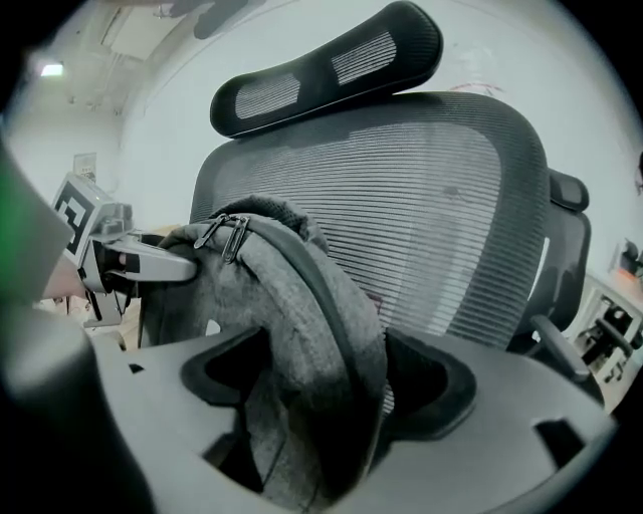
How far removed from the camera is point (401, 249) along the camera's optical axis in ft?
0.413

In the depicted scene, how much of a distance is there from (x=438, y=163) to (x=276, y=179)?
19.3cm

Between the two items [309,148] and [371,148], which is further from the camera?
[309,148]

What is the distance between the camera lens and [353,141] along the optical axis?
0.144m

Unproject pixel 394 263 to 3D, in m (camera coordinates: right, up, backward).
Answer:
(0.064, -0.006, -0.129)

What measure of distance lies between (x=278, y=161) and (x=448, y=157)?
206 millimetres

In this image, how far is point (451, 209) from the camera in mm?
104

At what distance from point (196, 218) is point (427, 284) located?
0.392m

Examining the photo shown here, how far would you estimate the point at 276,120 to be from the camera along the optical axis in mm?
182

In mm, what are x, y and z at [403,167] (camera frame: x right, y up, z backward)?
(77, 85, -123)

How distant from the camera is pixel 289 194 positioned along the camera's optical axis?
0.601 ft

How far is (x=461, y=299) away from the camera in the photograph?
99 millimetres

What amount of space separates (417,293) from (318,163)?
0.175m

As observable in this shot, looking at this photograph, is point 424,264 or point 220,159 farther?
point 220,159

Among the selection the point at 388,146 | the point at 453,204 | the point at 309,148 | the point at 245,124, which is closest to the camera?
the point at 453,204

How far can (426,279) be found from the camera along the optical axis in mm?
115

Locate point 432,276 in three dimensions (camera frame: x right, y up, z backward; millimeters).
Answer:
(93, -17, -112)

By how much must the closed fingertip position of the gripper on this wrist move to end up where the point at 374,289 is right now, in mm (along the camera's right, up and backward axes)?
(55, 22, -30)

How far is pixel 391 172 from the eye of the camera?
12.8cm

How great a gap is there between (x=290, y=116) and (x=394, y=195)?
0.191 metres

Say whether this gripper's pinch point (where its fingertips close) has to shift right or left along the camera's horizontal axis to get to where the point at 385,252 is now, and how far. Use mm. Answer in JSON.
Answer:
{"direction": "right", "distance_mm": 64}

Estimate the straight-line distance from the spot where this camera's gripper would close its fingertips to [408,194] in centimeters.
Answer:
14.0

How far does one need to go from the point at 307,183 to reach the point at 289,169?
1.61 inches

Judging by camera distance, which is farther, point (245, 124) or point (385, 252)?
point (245, 124)

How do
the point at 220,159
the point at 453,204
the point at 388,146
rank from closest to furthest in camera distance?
the point at 453,204
the point at 388,146
the point at 220,159

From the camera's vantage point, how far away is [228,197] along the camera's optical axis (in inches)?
9.68
